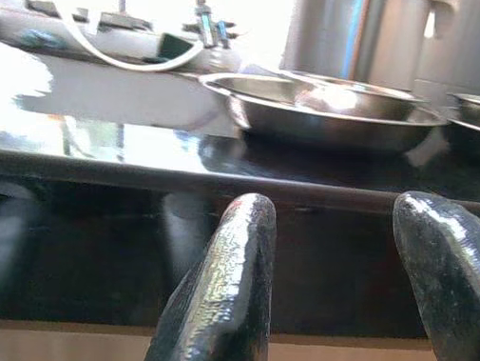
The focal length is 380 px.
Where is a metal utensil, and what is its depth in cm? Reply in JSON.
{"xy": [261, 105], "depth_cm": 24.7}
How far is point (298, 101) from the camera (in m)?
0.324
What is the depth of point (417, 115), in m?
0.305
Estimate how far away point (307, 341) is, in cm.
26.6
